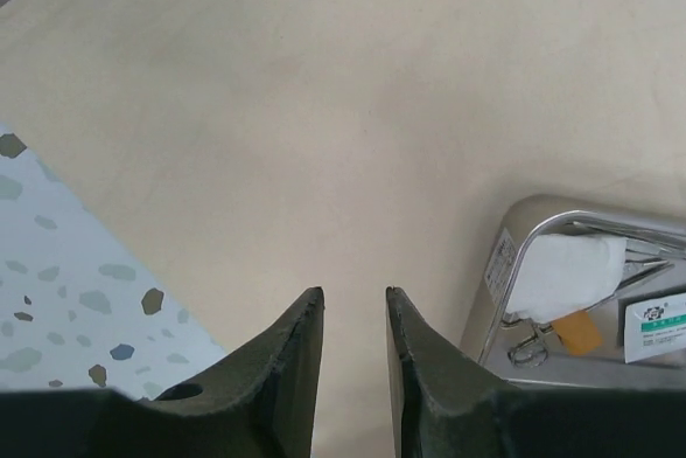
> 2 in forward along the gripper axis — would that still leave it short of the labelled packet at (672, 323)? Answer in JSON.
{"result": true}
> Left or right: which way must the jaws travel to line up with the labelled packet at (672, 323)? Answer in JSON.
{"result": "right"}
